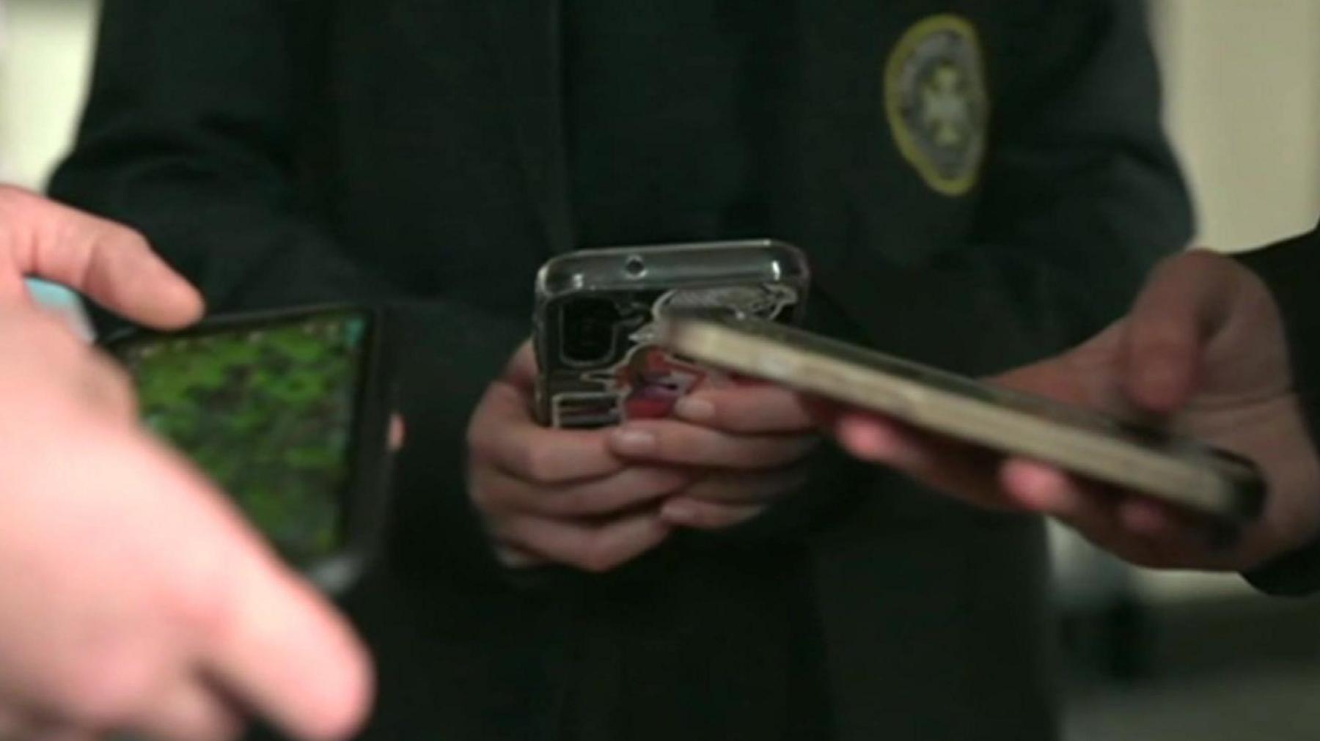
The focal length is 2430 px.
Taking its longest dimension, the yellow badge patch at pixel (939, 102) measures about 0.059 m.
The direct distance between the yellow badge patch at pixel (939, 102) and the phone back panel at pixel (628, 311) works out to 0.132 m.
The smartphone at pixel (978, 412) is at a depth of 0.614 m.
Width-wise, the phone with green screen at pixel (280, 422) comes in at 0.072 m.
Taking depth into account, the smartphone at pixel (978, 412) and the phone with green screen at pixel (280, 422) are 0.179 m apart.
